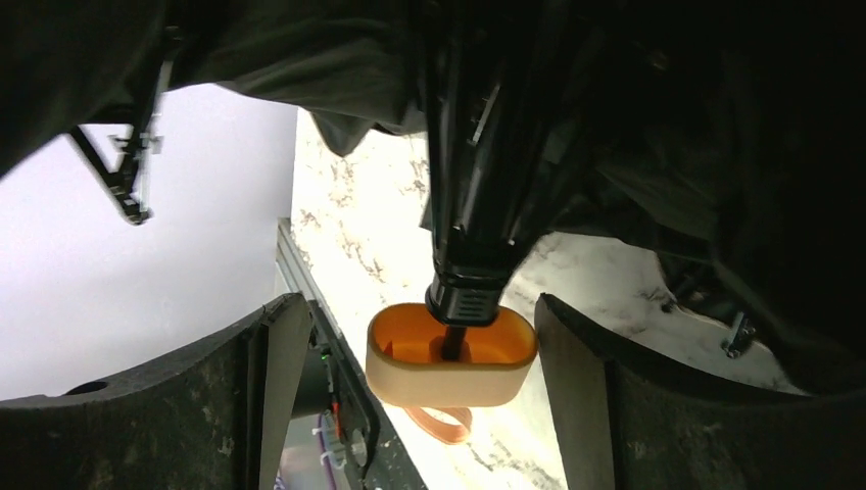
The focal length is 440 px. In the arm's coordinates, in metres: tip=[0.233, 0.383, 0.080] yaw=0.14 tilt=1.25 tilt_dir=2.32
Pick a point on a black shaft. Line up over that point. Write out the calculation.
Black shaft: pixel (465, 203)
Where the gripper would land: (560, 293)
Gap right in the picture ≈ 0.050 m, after correcting for the viewing angle (in raw pixels, the point is left of the landing spot)
Gap up in the picture ≈ 0.028 m
Picture right, in the arm's axes = (cos(yaw), sin(yaw)) = (cos(0.14), sin(0.14)) = (0.990, 0.140)
Picture up, in the arm's axes = (-sin(yaw), cos(yaw)) = (-0.140, 0.990)
Move = gap right · picture right + gap up · picture up = 0.050 · (0.990, 0.140) + 0.028 · (-0.140, 0.990) = (0.046, 0.035) m
New position = tip + move = (0.233, 0.383) + (0.046, 0.035) = (0.279, 0.418) m
Distance to move = √(0.046² + 0.035²) = 0.058 m
Lined up before the move (within 0.02 m)? 0.058 ≥ 0.02, so no
